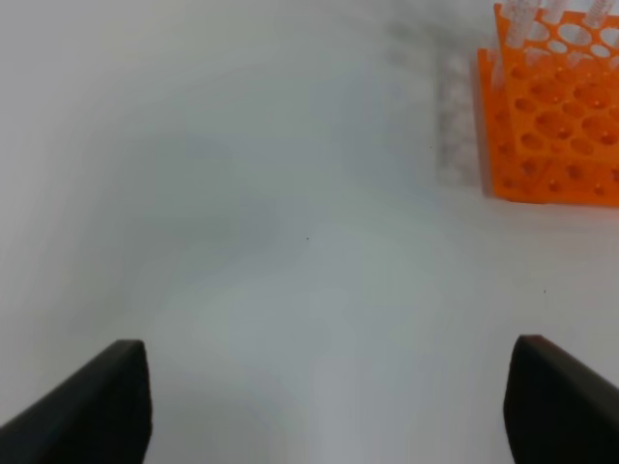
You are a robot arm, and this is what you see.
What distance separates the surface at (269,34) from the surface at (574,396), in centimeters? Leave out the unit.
51.9
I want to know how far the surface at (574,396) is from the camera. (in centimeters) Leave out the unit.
9.6
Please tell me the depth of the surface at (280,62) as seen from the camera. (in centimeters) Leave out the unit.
53.8
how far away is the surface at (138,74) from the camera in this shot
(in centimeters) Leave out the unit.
51.5
